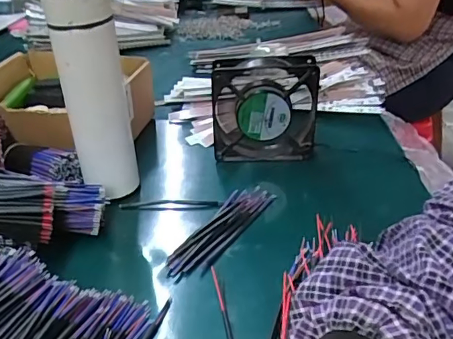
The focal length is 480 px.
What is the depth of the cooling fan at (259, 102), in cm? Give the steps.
Edges: (212, 108), (317, 108)
Actual size ≈ 12.7 cm
Apparent size = 317 − 212 = 105 px
Depth = focal length × actual size / apparent size = 480 × 12.7 / 105 = 58.1 cm
